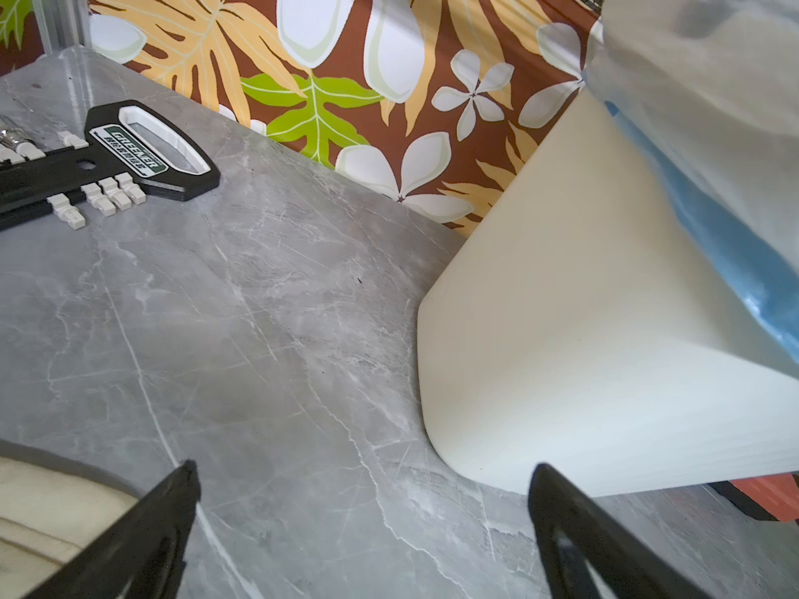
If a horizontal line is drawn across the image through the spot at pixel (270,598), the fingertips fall above it.
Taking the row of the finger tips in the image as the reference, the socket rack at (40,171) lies above it.
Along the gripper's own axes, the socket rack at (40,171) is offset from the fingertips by 26.3 cm left, 5.0 cm up and 22.6 cm forward.
